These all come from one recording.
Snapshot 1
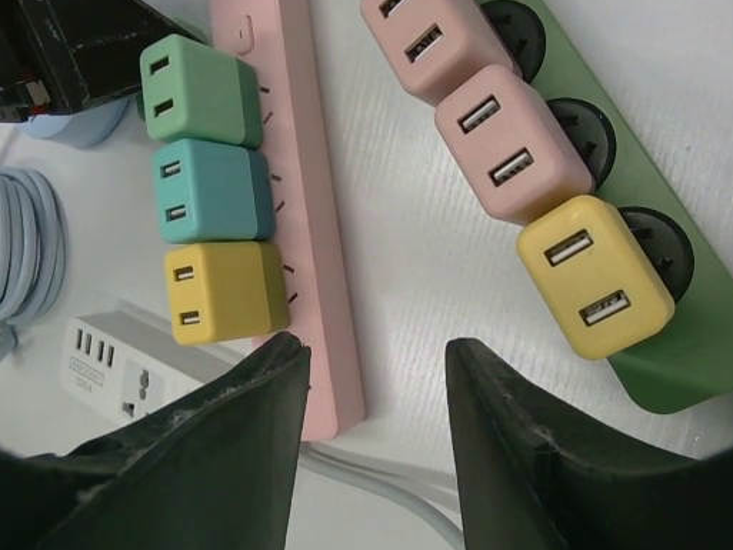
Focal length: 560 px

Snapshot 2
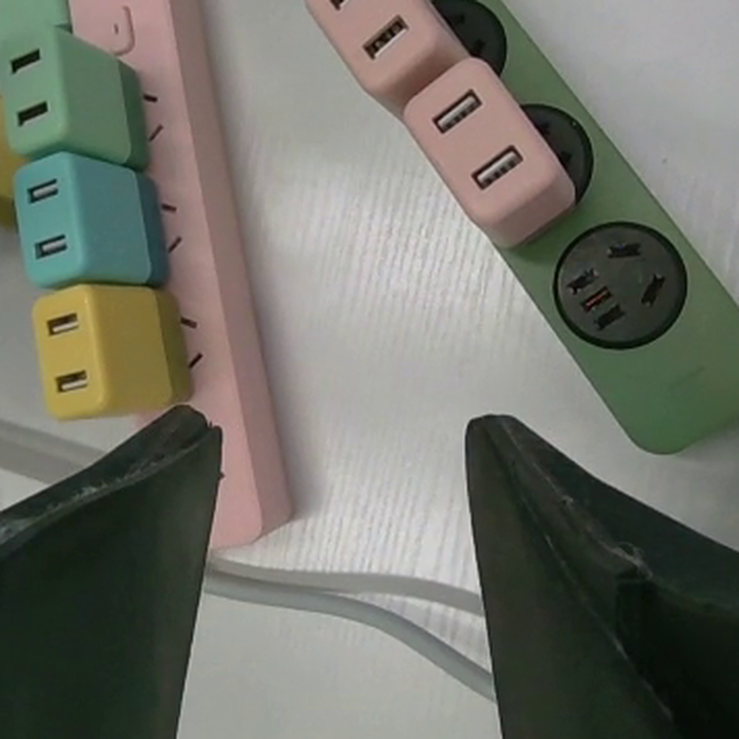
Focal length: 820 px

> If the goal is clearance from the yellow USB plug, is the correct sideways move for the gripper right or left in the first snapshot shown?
left
